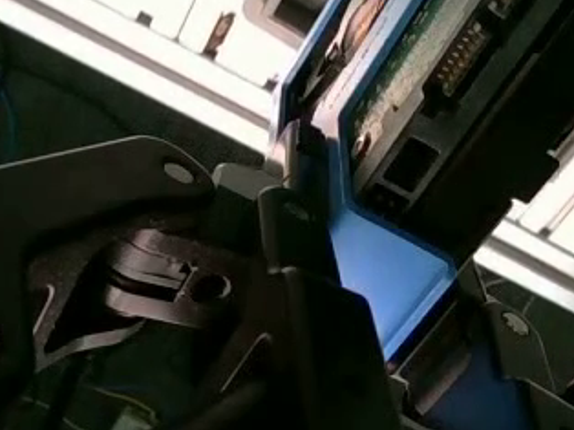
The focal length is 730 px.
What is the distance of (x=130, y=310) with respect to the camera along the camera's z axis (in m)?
0.107

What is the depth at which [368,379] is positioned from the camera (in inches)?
3.44

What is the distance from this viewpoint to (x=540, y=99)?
0.117 metres

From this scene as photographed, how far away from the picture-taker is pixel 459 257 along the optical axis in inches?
5.20

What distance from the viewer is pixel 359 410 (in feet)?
0.267

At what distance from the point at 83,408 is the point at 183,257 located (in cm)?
160.1

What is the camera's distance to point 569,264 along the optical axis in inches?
18.48

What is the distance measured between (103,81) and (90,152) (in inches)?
48.25

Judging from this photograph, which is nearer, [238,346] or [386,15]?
[238,346]

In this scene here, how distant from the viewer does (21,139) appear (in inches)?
52.26

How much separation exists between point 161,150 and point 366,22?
85 mm

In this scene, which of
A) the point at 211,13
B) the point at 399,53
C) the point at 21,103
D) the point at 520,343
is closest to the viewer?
the point at 520,343

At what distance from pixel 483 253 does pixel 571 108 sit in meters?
0.361

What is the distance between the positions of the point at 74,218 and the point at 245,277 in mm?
30

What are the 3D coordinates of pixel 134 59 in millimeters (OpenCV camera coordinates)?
(-86, -88, 416)

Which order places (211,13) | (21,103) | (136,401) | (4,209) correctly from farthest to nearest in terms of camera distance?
(136,401)
(21,103)
(211,13)
(4,209)

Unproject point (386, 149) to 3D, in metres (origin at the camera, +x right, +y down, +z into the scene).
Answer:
(0.018, -0.012, 0.129)

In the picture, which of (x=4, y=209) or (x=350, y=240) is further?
(x=350, y=240)

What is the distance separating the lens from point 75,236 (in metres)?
0.093

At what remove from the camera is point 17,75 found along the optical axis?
127.5 centimetres

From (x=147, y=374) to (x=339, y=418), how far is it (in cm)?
152.7

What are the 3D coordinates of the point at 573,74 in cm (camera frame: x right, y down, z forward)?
(4.5, -2.2, 11.4)

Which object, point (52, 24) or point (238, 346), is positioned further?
point (52, 24)
